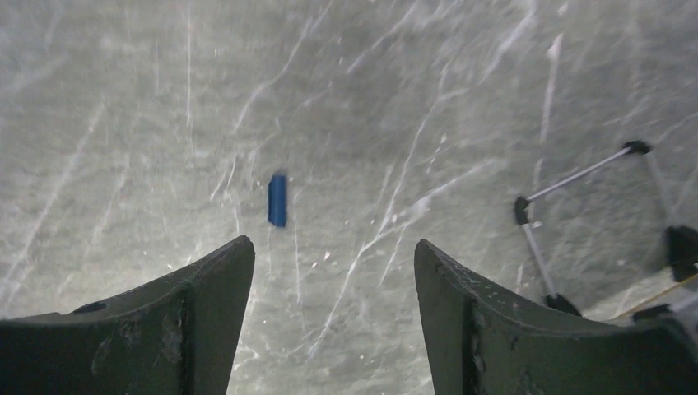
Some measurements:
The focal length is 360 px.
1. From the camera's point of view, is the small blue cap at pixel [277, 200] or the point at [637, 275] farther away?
point at [637, 275]
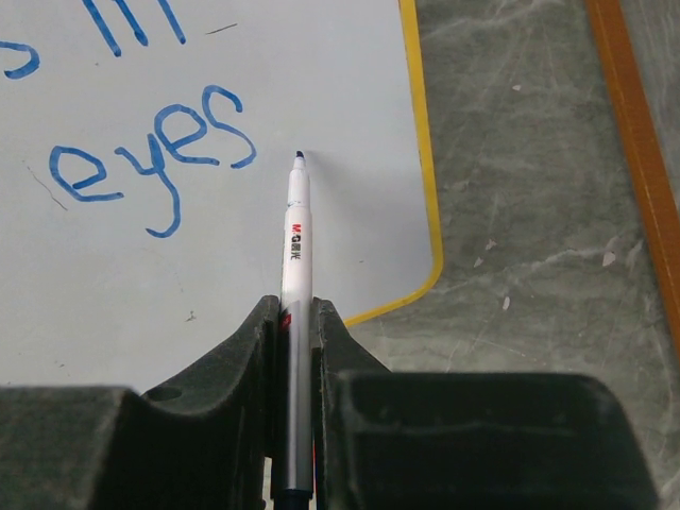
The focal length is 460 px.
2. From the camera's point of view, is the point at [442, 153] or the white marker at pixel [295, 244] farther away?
point at [442, 153]
